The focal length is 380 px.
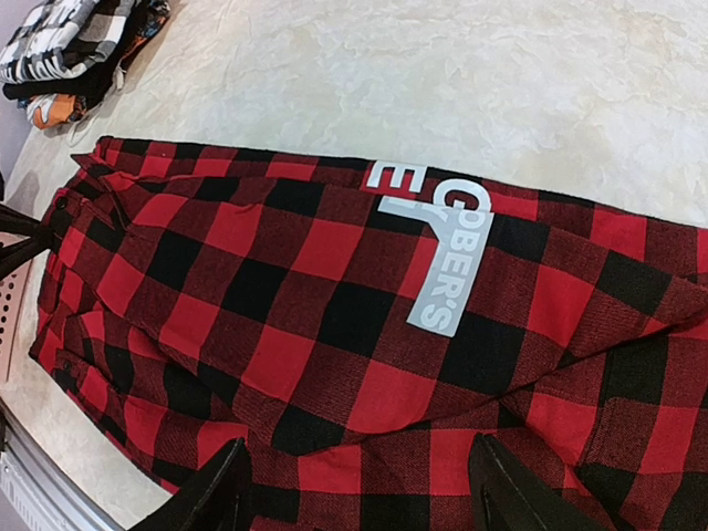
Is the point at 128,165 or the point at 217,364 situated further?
the point at 128,165

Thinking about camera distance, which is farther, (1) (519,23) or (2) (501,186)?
(1) (519,23)

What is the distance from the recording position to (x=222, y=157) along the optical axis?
0.287m

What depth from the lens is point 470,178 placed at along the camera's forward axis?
22.6cm

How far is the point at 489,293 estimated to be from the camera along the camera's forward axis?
0.628 feet

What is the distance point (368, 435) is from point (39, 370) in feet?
1.279

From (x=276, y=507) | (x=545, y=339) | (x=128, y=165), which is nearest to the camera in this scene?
(x=545, y=339)

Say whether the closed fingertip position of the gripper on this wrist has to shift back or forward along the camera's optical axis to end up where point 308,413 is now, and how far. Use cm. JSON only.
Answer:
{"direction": "forward", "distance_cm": 10.0}

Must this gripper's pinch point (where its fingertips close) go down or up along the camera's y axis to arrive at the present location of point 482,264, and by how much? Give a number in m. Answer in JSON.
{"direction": "up", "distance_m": 0.052}

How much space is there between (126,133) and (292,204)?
26.7cm

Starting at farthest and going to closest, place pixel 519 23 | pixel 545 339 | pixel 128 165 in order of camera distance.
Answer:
pixel 128 165
pixel 519 23
pixel 545 339

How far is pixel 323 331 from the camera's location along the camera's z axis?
21.1 centimetres

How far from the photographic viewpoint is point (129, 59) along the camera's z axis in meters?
0.410

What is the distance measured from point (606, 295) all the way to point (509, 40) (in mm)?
221

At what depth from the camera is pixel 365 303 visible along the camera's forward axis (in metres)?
0.209

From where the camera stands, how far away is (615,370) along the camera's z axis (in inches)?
6.66

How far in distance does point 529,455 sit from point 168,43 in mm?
559

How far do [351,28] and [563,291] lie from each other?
289mm

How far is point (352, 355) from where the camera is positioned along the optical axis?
0.198m

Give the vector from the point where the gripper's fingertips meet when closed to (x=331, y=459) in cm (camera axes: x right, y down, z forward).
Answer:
(-1.5, 6.0, 10.4)

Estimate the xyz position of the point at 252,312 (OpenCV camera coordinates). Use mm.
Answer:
(-65, 31, 233)

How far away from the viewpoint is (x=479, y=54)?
261mm

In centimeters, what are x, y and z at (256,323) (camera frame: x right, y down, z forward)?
(-6.2, 3.7, 22.9)

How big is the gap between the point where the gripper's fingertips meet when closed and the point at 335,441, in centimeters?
10.0

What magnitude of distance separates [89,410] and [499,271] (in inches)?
13.20

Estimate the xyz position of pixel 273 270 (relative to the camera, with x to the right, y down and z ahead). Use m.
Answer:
(-0.053, 0.004, 0.240)

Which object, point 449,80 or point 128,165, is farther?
point 128,165
